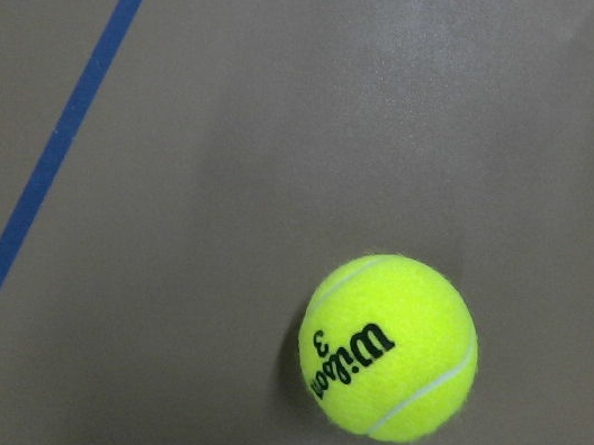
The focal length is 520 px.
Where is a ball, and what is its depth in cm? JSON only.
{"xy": [388, 341], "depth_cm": 17.4}
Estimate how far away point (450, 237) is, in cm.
24.6
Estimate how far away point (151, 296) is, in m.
0.233
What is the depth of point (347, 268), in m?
0.204
